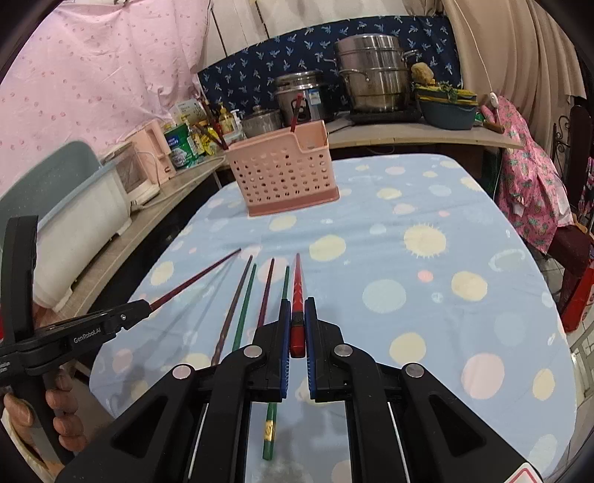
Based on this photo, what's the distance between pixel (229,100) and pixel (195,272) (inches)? Roughly 48.6 inches.
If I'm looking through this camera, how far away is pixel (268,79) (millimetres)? Roughly 1001 millimetres.
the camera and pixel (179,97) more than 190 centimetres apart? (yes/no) No.
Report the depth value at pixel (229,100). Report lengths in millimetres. Roughly 1133 millimetres.
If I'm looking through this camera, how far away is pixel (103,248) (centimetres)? Roughly 44.9 centimetres.
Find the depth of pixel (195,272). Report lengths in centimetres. Roughly 36.8 centimetres.
